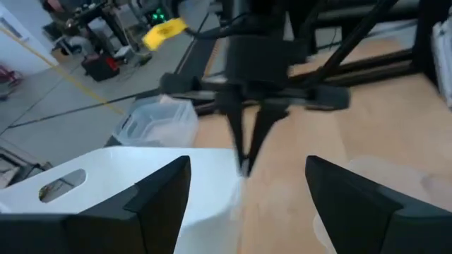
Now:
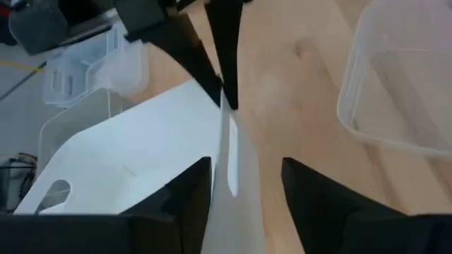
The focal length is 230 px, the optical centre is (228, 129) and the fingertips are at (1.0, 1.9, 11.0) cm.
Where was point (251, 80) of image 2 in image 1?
[265, 179]
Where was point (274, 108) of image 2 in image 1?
[275, 205]
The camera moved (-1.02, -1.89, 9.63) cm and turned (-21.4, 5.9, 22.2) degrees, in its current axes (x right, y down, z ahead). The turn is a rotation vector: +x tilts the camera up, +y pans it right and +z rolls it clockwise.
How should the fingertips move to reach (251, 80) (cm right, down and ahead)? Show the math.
Same point in image 1: (265, 179)
Lens distortion: small, but the point shifts too little to triangulate reliably
Depth ~ 35.8 cm
Right of the camera = (x - centre x) * depth / focal length = (251 - 228) * 35.8 / 230 = 3.6 cm
Down from the camera = (y - centre y) * depth / focal length = (80 - 129) * 35.8 / 230 = -7.6 cm
Offset = (right, down, depth) - fingertips = (3.6, -7.6, 35.8) - (1.0, 1.9, 11.0) = (2.6, -9.5, 24.8) cm
Between the fingers? no
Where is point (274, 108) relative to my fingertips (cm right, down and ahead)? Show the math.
Same point in image 1: (275, 205)
Lens distortion: small, but the point shifts too little to triangulate reliably
Depth ~ 33.0 cm
Right of the camera = (x - centre x) * depth / focal length = (274 - 228) * 33.0 / 230 = 6.6 cm
Down from the camera = (y - centre y) * depth / focal length = (108 - 129) * 33.0 / 230 = -3.0 cm
Offset = (right, down, depth) - fingertips = (6.6, -3.0, 33.0) - (1.0, 1.9, 11.0) = (5.6, -4.9, 22.0) cm
Between the fingers? no
